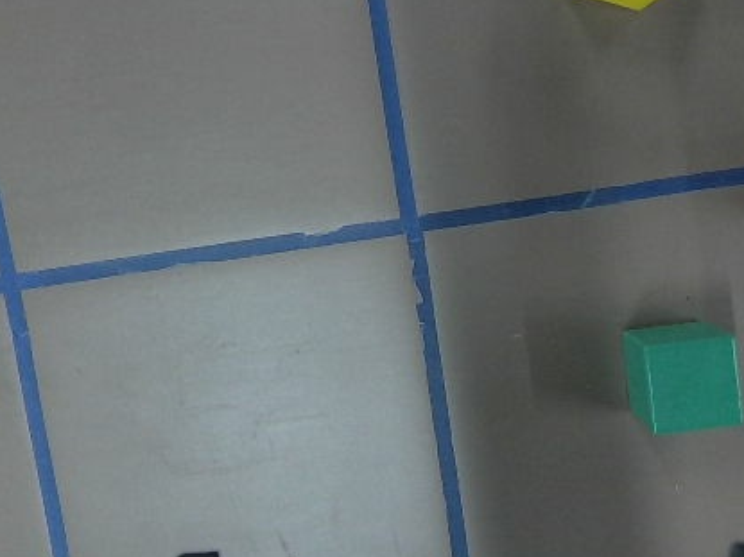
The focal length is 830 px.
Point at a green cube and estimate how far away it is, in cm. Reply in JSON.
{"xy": [683, 389], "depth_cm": 44.0}
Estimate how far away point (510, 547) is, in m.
0.50
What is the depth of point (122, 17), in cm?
47.1
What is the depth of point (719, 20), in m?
0.47
